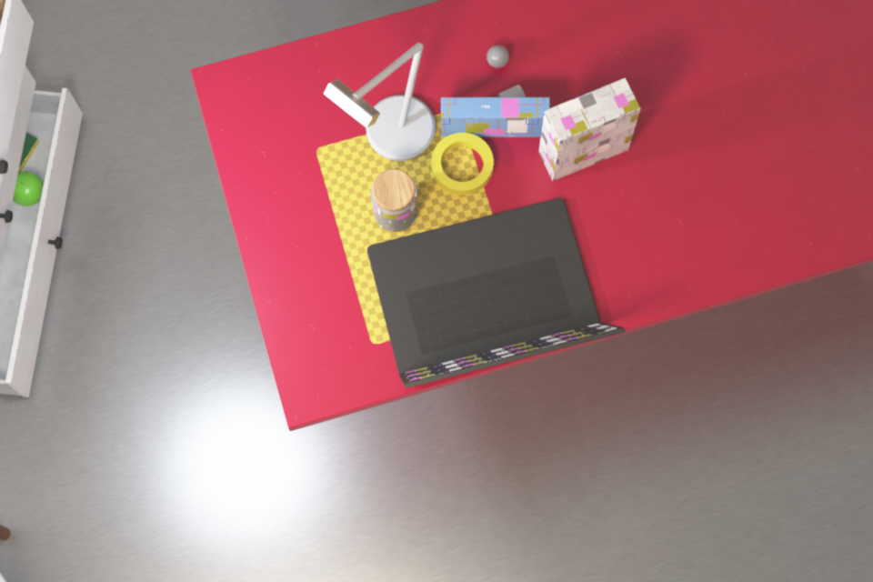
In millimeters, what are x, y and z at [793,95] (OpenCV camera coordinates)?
(637, -348, 2778)

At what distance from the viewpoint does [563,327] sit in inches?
104.41

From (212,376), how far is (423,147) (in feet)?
3.040

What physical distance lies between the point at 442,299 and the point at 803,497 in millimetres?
1098

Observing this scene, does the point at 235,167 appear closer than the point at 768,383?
Yes

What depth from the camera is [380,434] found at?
11.052ft

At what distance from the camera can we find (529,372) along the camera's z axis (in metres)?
3.402

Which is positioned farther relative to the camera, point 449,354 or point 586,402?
point 586,402

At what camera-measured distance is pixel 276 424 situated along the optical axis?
3377 millimetres

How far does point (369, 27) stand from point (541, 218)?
47.9 cm

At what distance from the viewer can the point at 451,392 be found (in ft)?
11.129

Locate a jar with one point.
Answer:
[395, 200]

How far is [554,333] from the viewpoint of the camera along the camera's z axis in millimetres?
2650

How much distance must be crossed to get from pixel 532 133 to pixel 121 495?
49.49 inches

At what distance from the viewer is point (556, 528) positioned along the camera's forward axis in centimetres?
330.8

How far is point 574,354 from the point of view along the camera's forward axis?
134.34 inches

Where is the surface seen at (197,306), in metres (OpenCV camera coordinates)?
(-0.529, 0.035, 3.452)

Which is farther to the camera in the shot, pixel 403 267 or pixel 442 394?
pixel 442 394

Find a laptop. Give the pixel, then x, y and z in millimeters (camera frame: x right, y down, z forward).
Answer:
(485, 293), at (83, 4, 2670)
